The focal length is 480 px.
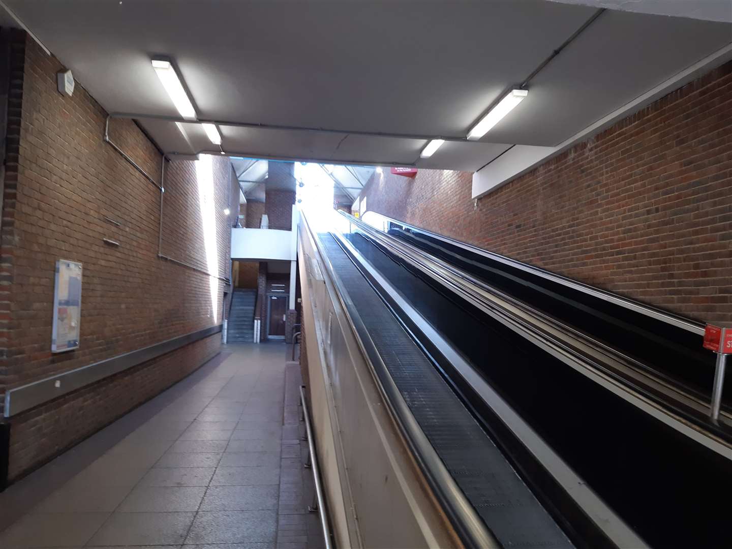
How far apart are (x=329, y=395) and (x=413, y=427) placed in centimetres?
175

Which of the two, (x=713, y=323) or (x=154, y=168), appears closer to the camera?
(x=713, y=323)

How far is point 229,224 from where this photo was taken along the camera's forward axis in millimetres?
17500

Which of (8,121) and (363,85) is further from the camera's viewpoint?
(363,85)

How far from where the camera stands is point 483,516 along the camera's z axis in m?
2.71

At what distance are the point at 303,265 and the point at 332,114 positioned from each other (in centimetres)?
439

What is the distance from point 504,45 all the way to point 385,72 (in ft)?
3.77

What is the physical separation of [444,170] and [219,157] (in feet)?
22.1

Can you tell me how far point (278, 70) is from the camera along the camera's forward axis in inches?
184

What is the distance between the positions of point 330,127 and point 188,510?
4.66 m

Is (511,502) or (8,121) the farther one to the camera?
(8,121)

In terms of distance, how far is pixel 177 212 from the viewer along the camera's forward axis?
904 cm

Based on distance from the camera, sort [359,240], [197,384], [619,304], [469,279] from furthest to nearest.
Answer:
[359,240] → [197,384] → [469,279] → [619,304]

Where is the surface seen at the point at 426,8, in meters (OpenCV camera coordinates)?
(0.46, -2.01, 3.59)

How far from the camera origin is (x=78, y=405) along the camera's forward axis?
5.09m

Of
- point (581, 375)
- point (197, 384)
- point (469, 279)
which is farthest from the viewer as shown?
point (197, 384)

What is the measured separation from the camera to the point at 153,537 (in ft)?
10.9

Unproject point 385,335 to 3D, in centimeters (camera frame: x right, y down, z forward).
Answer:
(23, 73, 569)

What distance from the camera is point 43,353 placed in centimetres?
438

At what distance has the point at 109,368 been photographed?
5699 mm

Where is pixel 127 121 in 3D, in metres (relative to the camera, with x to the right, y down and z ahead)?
(-3.09, -1.98, 6.18)

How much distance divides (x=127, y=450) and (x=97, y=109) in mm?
3781

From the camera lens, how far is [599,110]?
548 cm
